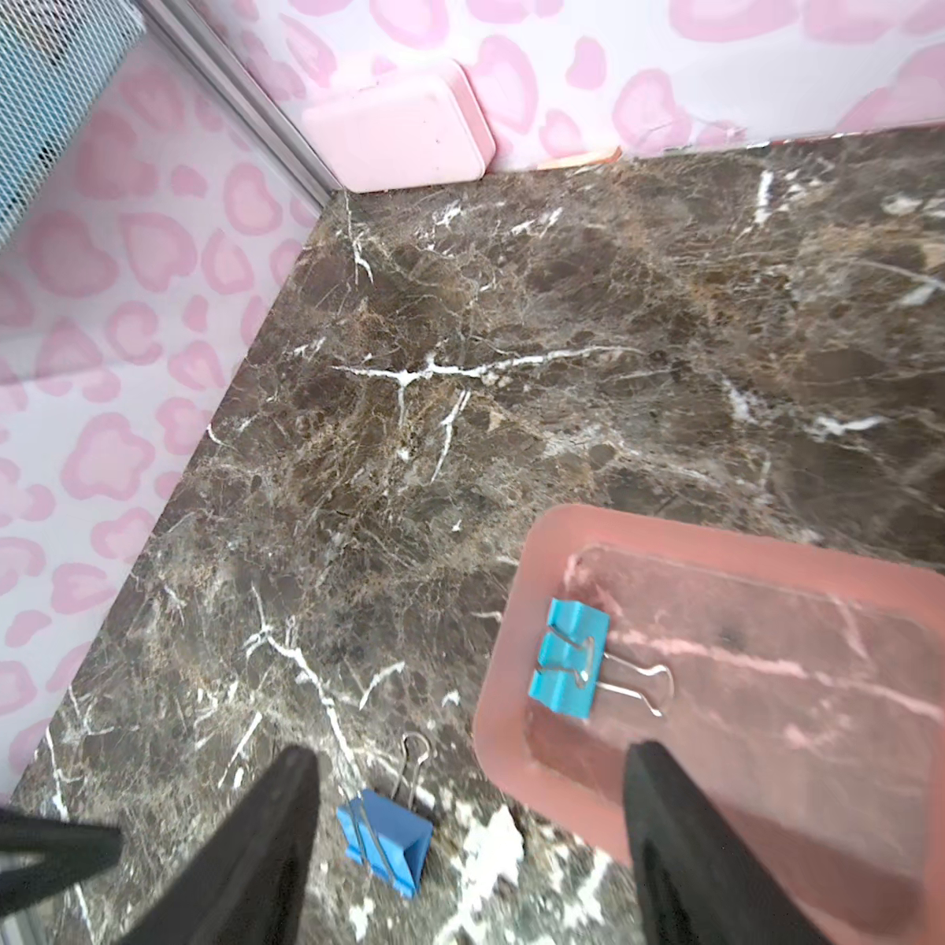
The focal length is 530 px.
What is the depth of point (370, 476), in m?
0.42
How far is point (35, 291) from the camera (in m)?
0.48
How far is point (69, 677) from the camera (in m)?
0.57
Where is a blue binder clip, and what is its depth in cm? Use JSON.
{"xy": [388, 835], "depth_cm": 28.3}
